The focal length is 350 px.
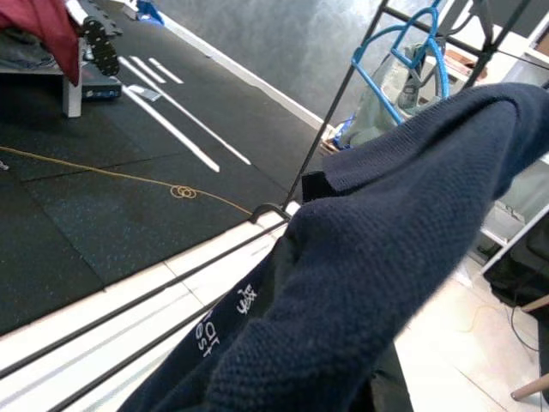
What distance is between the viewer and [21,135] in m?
1.084

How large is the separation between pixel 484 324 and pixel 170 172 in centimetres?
133.5

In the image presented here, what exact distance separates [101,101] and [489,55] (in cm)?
134.9

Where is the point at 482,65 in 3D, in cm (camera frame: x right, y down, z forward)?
(45.2, -31.1, 77.1)

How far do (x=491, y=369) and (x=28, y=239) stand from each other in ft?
4.748

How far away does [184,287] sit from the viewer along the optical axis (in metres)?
0.924

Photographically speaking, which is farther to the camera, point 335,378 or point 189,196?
point 189,196

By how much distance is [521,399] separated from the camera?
1126 mm

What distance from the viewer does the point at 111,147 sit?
1213 mm

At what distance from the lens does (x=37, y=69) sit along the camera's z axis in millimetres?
1107

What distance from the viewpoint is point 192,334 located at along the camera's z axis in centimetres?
17.2

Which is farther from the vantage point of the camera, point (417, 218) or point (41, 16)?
point (41, 16)

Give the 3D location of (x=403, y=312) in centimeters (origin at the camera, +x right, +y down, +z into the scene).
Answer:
(3.2, 2.7, 8.9)

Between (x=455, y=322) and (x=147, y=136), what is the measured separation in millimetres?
1374

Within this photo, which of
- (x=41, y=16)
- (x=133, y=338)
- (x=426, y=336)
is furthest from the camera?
(x=426, y=336)

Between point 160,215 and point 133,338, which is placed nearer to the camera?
point 133,338

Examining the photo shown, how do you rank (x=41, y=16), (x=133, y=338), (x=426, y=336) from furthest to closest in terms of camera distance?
(x=426, y=336), (x=41, y=16), (x=133, y=338)

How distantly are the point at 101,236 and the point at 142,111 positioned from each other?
2.440ft

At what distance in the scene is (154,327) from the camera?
81.2 cm

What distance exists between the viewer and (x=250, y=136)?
5.644 feet

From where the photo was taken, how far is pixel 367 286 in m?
0.091

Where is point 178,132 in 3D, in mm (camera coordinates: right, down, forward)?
(-420, -308, 1462)

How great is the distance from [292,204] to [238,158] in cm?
31.1
